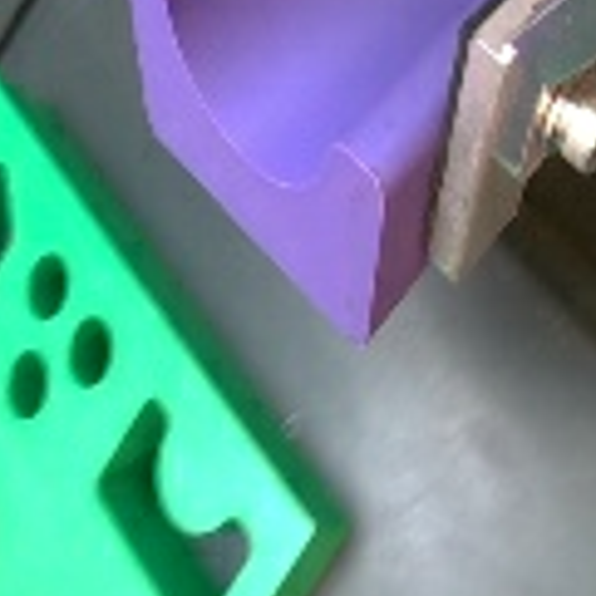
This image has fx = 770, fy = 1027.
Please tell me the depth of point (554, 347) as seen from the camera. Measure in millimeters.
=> approx. 299 millimeters
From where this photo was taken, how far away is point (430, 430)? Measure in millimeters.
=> approx. 311 millimeters
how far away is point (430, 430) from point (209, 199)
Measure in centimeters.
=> approx. 12.9 centimeters
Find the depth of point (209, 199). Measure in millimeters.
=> approx. 359 millimeters
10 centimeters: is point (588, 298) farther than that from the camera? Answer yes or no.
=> yes
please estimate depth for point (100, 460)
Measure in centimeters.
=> approx. 30.3 centimeters
